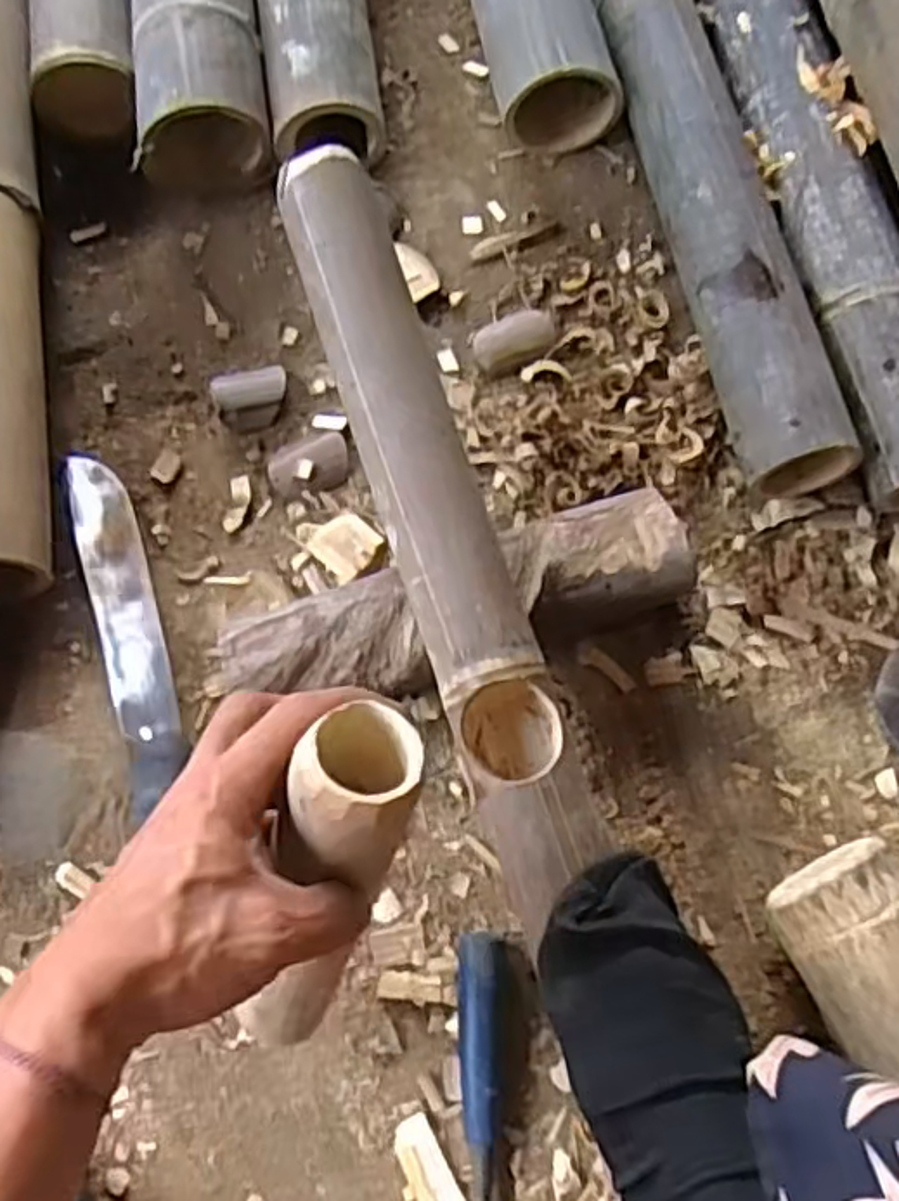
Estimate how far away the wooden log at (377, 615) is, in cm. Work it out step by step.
Edges: (206, 692), (684, 524)
Actual size ≈ 29.7 cm
Apparent size = √((684 − 206)² + (692 − 524)²) = 507 px
Focal length ≈ 1020 px
Distance = focal length × actual size ÷ apparent size = 1020 × 29.7 ÷ 507 = 59.8 cm
